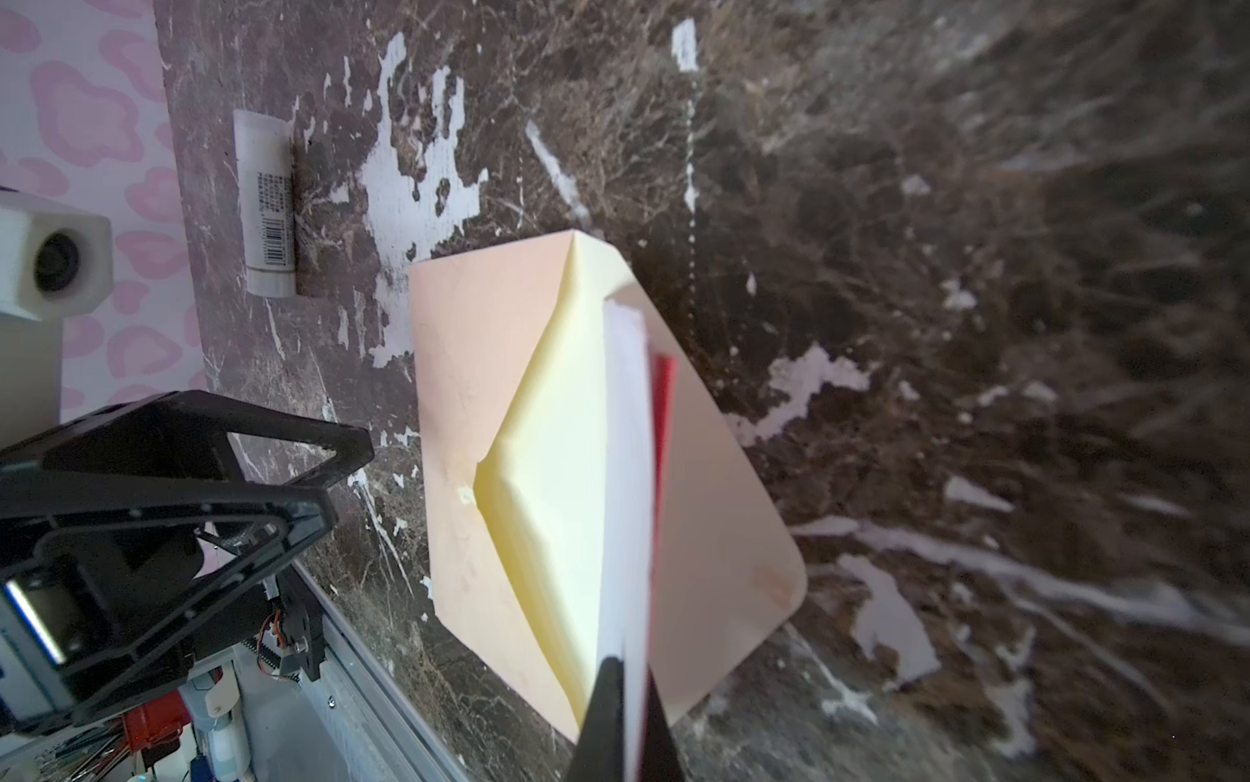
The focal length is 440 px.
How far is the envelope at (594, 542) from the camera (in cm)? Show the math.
True size: about 17.9 cm
Edges: (431, 260), (690, 706)
Size in the image = sqrt((690 - 431)^2 + (706 - 260)^2) = 516 px
Distance from the camera = focal length * true size / size in the image = 440 * 17.9 / 516 = 15.3 cm
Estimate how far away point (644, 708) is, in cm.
7.2
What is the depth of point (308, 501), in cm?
14.9
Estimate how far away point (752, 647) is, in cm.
11.5
